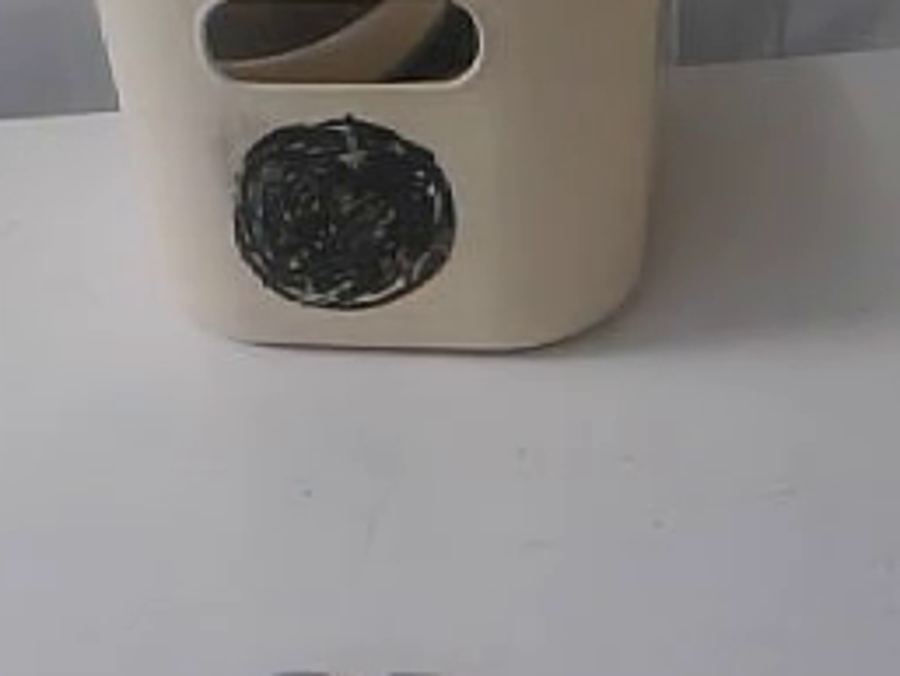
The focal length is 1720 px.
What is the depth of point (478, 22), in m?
0.454
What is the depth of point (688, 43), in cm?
78.3
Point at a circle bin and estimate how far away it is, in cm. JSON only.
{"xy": [467, 211], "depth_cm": 49.2}
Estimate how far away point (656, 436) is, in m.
0.480
